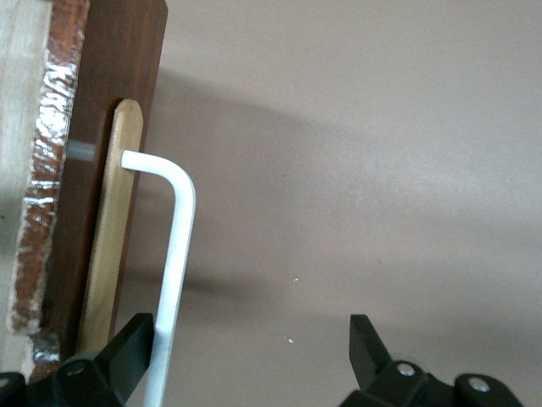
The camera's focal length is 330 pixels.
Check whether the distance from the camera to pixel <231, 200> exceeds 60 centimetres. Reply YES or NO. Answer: NO.
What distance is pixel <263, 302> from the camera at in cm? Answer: 29.0
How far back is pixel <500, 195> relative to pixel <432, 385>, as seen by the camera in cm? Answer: 19.6
